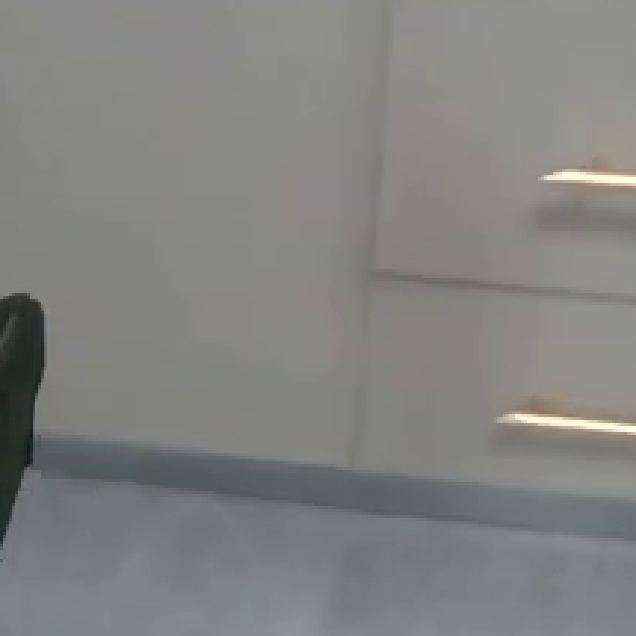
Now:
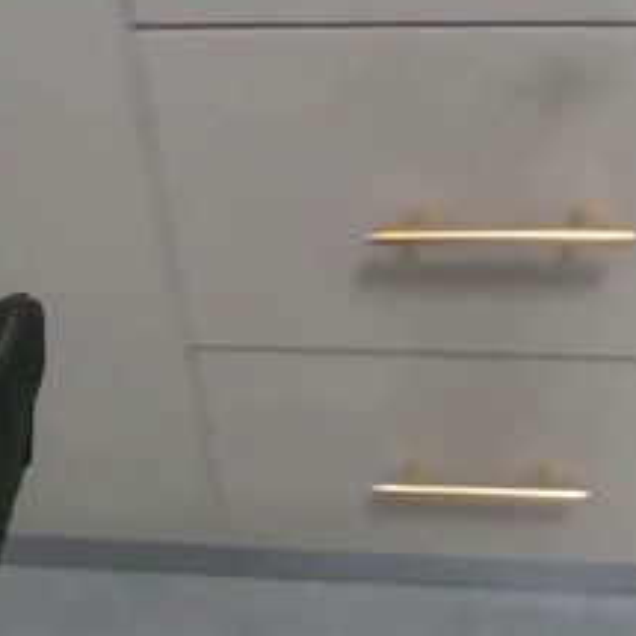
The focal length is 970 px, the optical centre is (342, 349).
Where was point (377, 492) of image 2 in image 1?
[502, 423]
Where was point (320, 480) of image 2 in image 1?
[454, 411]
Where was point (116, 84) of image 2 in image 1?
[362, 20]
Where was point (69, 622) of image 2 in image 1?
[204, 531]
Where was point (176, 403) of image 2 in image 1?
[338, 328]
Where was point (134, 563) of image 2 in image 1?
[260, 484]
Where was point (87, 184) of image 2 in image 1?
[311, 112]
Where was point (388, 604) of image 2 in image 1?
[500, 533]
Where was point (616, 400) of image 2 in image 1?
out of view
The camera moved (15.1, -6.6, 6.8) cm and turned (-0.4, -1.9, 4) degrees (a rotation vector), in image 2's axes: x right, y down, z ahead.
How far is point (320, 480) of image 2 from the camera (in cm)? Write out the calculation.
Same point in image 1: (454, 411)
Lens distortion: small
With the camera's turn undone = (454, 411) rotated by (0.4, 1.9, -4) degrees = (490, 395)
Disparity in x = 490 - 320 = 170 px
Pixels from centre = 490 - 342 = 148 px
Depth = (focal length · move right - pixels from centre · move ahead) / disparity = (970 · 15.1 - 148 · 6.8) / 170 = (14647 - 1006.4) / 170 = 13640.6 / 170 = 80.2 cm
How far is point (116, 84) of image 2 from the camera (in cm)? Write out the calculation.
Same point in image 1: (362, 20)
Lens distortion: small
With the camera's turn undone = (362, 20) rotated by (0.4, 1.9, -4) degrees = (371, 10)
Disparity in x = 371 - 116 = 255 px
Pixels from centre = 371 - 342 = 29 px
Depth = (focal length · move right - pixels from centre · move ahead) / disparity = (970 · 15.1 - 29 · 6.8) / 255 = (14647 - 197.2) / 255 = 14449.8 / 255 = 56.7 cm
